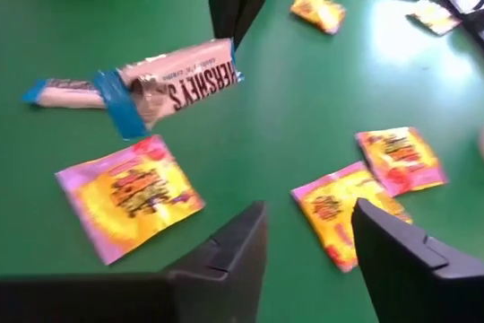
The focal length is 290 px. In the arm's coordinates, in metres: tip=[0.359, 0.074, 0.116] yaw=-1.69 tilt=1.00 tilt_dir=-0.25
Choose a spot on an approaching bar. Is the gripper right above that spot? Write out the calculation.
Approaching bar: at (177, 85)
Spot straight below the gripper: (266, 286)
Error right in the image ≈ -0.066 m
Error up in the image ≈ 0.073 m
Image right, in the arm's axes = (cos(yaw), sin(yaw)) = (cos(-1.69), sin(-1.69)) = (-0.119, -0.993)
Image up, in the arm's axes = (-sin(yaw), cos(yaw)) = (0.993, -0.119)
Move = error right × image right + error up × image up = -0.066 × (-0.119, -0.993) + 0.073 × (0.993, -0.119) = (0.080, 0.057) m
Goal = tip + move = (0.359, 0.074) + (0.080, 0.057) = (0.439, 0.131) m
Length of the move = √(0.080² + 0.057²) = 0.098 m
Lined up (within 0.02 m)? 0.098 ≥ 0.02, so no
